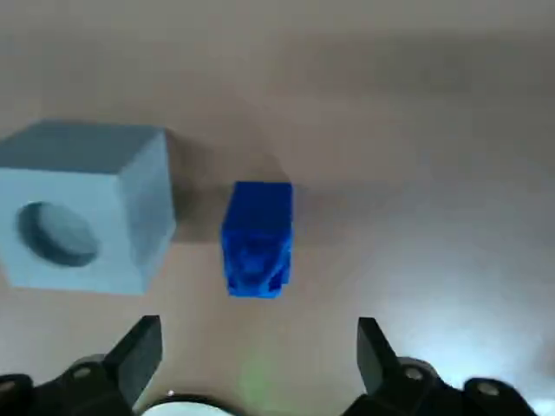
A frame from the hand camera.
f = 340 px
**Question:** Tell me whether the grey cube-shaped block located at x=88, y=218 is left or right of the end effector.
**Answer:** left

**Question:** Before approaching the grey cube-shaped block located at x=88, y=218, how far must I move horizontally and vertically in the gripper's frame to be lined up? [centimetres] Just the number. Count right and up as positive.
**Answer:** -10.4, 4.2

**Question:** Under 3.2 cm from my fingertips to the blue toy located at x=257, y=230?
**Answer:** no

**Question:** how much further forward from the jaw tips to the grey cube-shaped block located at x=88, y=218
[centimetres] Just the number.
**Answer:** 4.4

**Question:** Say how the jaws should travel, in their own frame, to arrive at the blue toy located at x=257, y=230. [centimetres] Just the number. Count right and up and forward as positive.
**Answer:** -0.6, 3.3, 5.9

